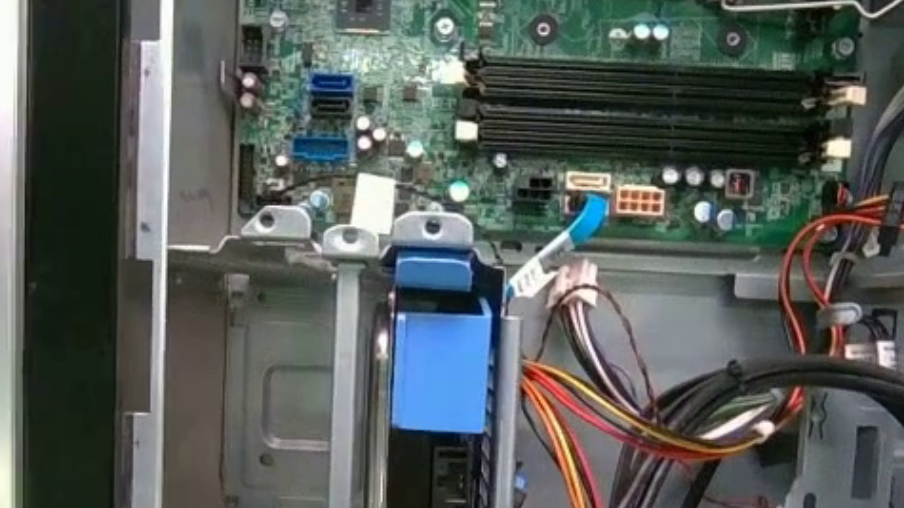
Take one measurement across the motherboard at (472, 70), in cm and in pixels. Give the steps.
True span ≈ 24.3 cm
Edges: (236, 70), (853, 70)
Apparent span = 853 - 236 = 617 px
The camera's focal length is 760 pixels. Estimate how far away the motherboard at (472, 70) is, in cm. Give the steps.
Depth = focal length × true span / apparent span = 760 × 24.3 / 617 = 29.9 cm
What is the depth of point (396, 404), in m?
0.167
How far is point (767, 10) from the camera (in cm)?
28.7
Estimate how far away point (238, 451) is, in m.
0.324
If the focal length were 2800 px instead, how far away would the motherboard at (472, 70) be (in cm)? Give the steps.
Depth = focal length × true span / apparent span = 2800 × 24.3 / 617 = 110.3 cm
